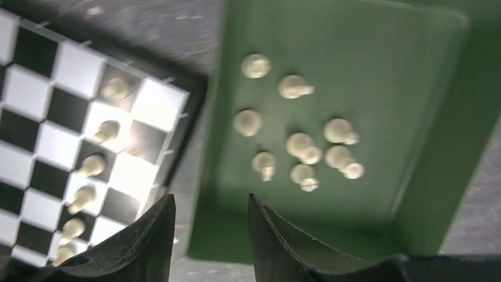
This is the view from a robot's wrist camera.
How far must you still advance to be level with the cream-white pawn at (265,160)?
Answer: 80 mm
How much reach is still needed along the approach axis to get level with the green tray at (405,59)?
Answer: 125 mm
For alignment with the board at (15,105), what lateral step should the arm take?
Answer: 151 mm to the left
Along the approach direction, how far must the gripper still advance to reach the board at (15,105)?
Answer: 104 mm
